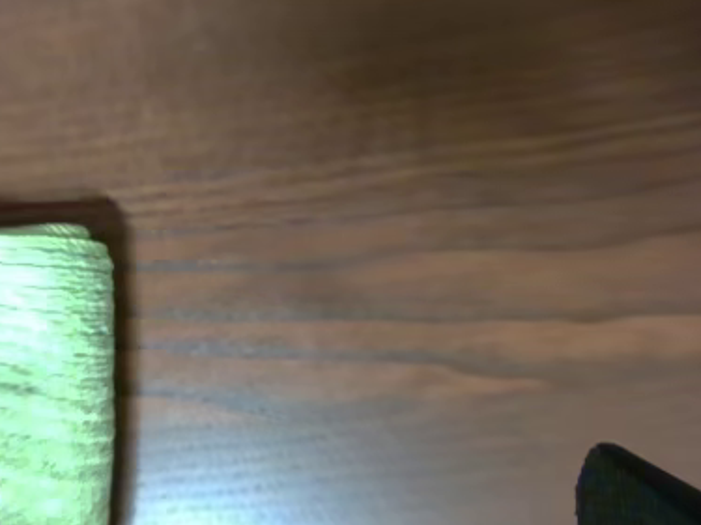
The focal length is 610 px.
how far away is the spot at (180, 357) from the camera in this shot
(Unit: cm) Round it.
22 cm
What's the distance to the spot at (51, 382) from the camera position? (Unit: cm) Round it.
19 cm
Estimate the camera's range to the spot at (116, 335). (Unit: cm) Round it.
22 cm
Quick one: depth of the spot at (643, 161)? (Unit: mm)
223 mm
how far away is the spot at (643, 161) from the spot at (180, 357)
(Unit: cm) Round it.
18 cm
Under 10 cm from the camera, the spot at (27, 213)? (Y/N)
N
